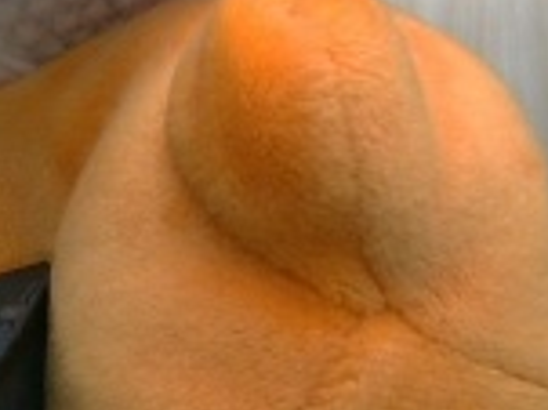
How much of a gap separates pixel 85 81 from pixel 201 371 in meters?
0.06

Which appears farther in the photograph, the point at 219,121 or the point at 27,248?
the point at 27,248

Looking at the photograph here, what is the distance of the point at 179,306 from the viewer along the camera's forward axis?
73 millimetres

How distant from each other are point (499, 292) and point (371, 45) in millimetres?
25

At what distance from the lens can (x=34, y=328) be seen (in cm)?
8.0

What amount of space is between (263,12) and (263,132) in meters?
0.01

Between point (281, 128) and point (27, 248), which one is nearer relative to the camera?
point (281, 128)

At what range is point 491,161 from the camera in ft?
0.25

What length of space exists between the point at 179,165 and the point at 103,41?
0.144ft

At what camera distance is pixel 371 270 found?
7.2 cm

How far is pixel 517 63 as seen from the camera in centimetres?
29.0

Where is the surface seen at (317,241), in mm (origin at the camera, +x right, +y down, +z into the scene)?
(4, 3, 71)

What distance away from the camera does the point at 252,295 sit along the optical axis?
0.07m

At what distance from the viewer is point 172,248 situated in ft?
0.24

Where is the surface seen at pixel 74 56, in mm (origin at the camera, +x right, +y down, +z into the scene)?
(-29, -21, 113)

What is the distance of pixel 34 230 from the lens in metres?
0.09

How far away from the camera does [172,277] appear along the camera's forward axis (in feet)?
0.24

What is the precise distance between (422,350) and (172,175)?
0.03 m

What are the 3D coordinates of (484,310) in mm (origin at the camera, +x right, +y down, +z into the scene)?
(19, 10, 73)
